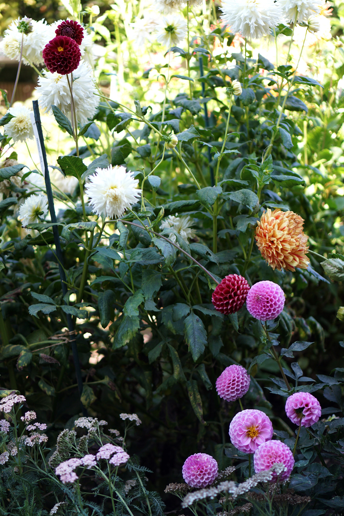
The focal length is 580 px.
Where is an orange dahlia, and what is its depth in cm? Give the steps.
Pixel: (282, 240)
Endpoints: (268, 208), (294, 271)
Size in pixels = √((294 − 268)² + (271 − 208)²) = 68 px
Real size ≈ 9.7 cm
Distance = focal length × real size / size in pixels = 580 × 9.7 / 68 = 82.7 cm
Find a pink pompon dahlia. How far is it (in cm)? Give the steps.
Pixel: (250, 430)
Endpoints: (234, 445), (266, 415)
Size in pixels = √((266 − 234)² + (445 − 415)²) = 44 px
Real size ≈ 5.6 cm
Distance = focal length × real size / size in pixels = 580 × 5.6 / 44 = 73.8 cm
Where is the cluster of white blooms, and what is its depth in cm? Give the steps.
Pixel: (233, 486)
Endpoints: (181, 504), (285, 469)
Size in pixels = √((285 − 181)² + (504 − 469)²) = 110 px
Real size ≈ 12.6 cm
Distance = focal length × real size / size in pixels = 580 × 12.6 / 110 = 66.4 cm
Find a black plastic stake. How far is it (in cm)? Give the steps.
Pixel: (58, 247)
Endpoints: (35, 100), (84, 415)
Size in pixels = √((84 − 35)² + (415 − 100)²) = 319 px
Real size ≈ 51.3 cm
Distance = focal length × real size / size in pixels = 580 × 51.3 / 319 = 93.3 cm
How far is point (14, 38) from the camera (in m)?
0.967
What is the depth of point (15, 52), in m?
0.971
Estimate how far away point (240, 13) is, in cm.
90.2
